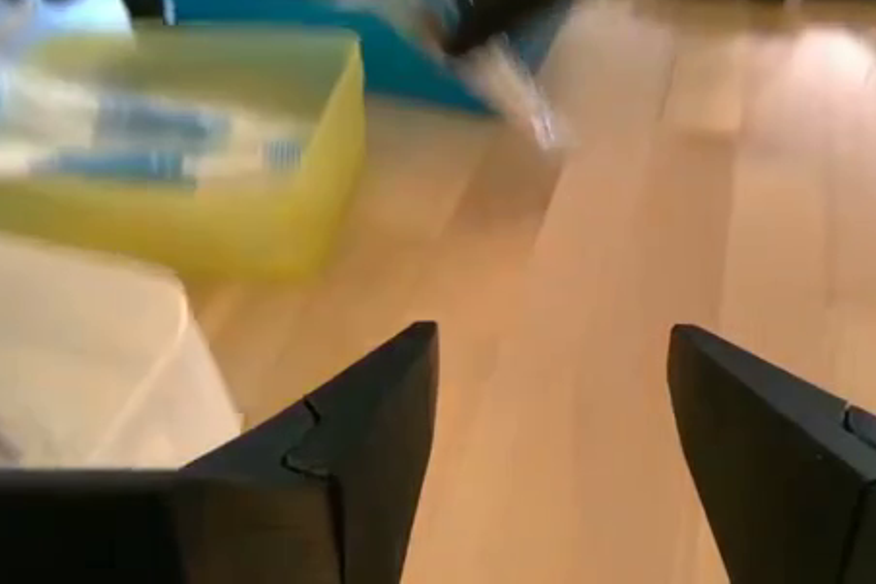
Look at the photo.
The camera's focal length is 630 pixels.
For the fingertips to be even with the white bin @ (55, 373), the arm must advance 139 mm.
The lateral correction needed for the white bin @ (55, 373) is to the left.
